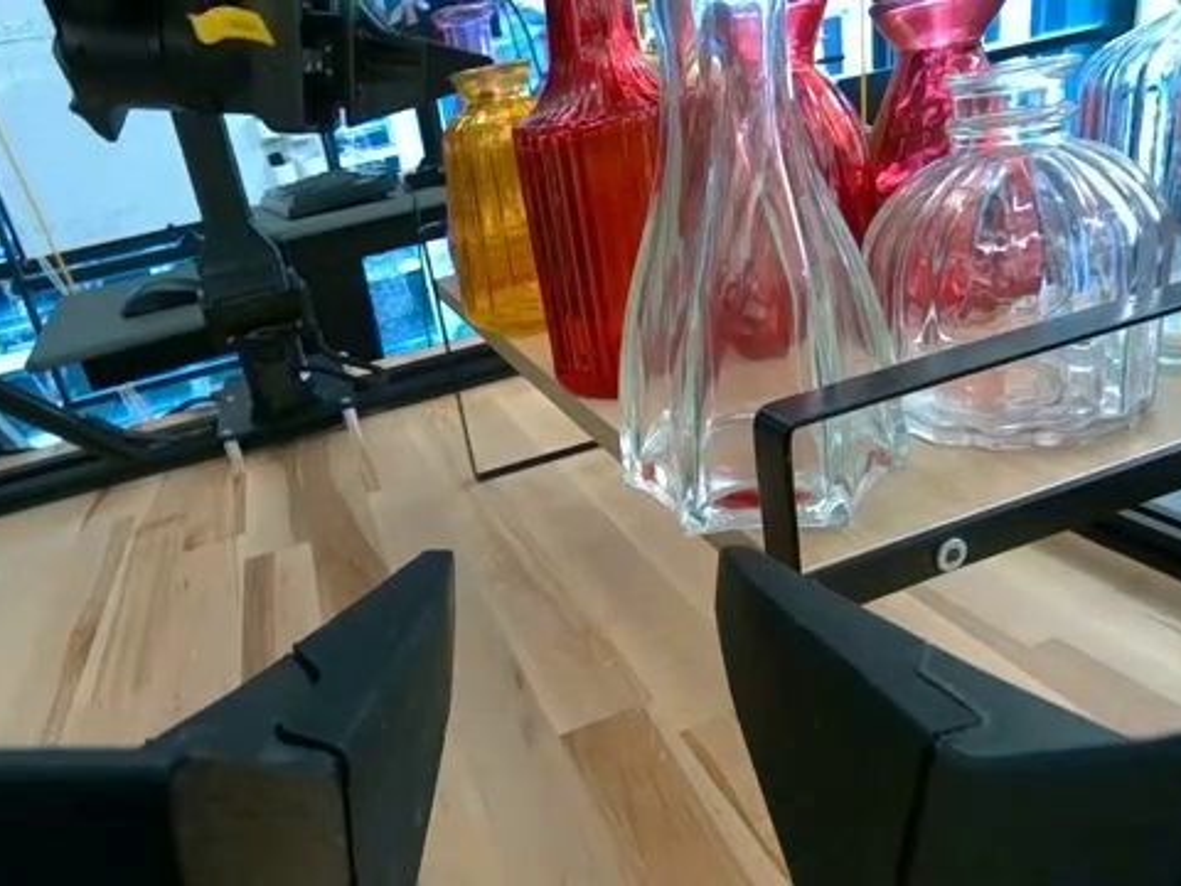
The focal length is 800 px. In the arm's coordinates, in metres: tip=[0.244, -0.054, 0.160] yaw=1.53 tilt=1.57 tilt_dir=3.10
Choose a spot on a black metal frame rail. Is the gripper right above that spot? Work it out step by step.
Black metal frame rail: pixel (1135, 481)
Going straight down, the gripper lands: below the image
Gap right in the image: about 0.119 m
Gap up in the image: about 0.061 m
Image right, in the arm's axes = (cos(yaw), sin(yaw)) = (cos(1.53), sin(1.53)) = (0.041, 0.999)
Image up, in the arm's axes = (-sin(yaw), cos(yaw)) = (-0.999, 0.041)
Move = gap right * image right + gap up * image up = 0.119 * (0.041, 0.999) + 0.061 * (-0.999, 0.041) = (-0.056, 0.121) m
Target = tip + move = (0.244, -0.054) + (-0.056, 0.121) = (0.188, 0.067) m
Length of the move = sqrt((-0.056)^2 + 0.121^2) = 0.133 m
Lined up (within 0.02 m)? 0.133 >= 0.02, so no
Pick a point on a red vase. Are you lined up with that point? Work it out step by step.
Red vase: pixel (589, 126)
Going straight down, the gripper lands: below the image
Gap right in the image: about 0.022 m
Gap up in the image: about 0.155 m
Image right, in the arm's axes = (cos(yaw), sin(yaw)) = (cos(1.53), sin(1.53)) = (0.041, 0.999)
Image up, in the arm's axes = (-sin(yaw), cos(yaw)) = (-0.999, 0.041)
Move = gap right * image right + gap up * image up = 0.022 * (0.041, 0.999) + 0.155 * (-0.999, 0.041) = (-0.154, 0.028) m
Target = tip + move = (0.244, -0.054) + (-0.154, 0.028) = (0.090, -0.026) m
Length of the move = sqrt((-0.154)^2 + 0.028^2) = 0.157 m
Lined up (within 0.02 m)? 0.157 >= 0.02, so no
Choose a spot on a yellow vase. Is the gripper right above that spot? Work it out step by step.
Yellow vase: pixel (490, 247)
Going straight down, the gripper lands: below the image
Gap right in the image: about -0.018 m
Gap up in the image: about 0.268 m
Image right, in the arm's axes = (cos(yaw), sin(yaw)) = (cos(1.53), sin(1.53)) = (0.041, 0.999)
Image up, in the arm's axes = (-sin(yaw), cos(yaw)) = (-0.999, 0.041)
Move = gap right * image right + gap up * image up = -0.018 * (0.041, 0.999) + 0.268 * (-0.999, 0.041) = (-0.268, -0.007) m
Target = tip + move = (0.244, -0.054) + (-0.268, -0.007) = (-0.024, -0.061) m
Length of the move = sqrt((-0.268)^2 + (-0.007)^2) = 0.268 m
Lined up (within 0.02 m)? 0.268 >= 0.02, so no
